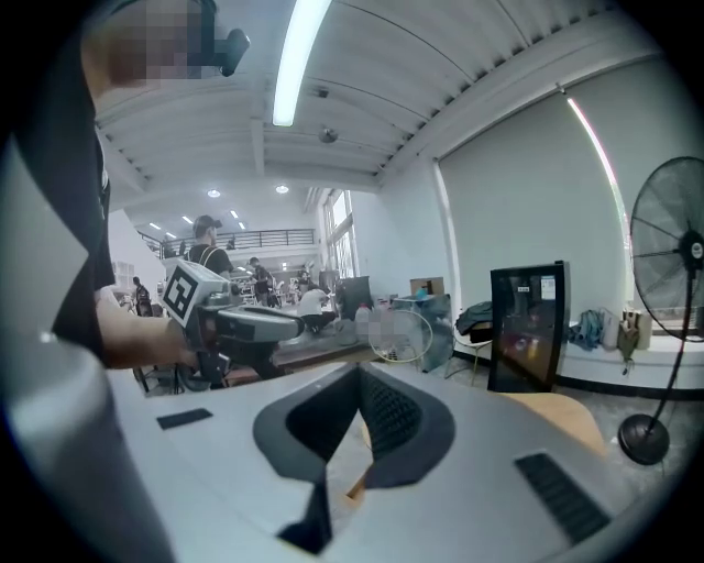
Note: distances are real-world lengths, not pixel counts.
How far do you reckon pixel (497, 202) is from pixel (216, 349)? about 7.3 feet
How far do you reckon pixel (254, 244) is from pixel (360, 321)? about 17.5 feet
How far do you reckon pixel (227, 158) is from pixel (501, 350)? about 11.3 feet
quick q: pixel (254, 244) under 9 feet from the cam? no
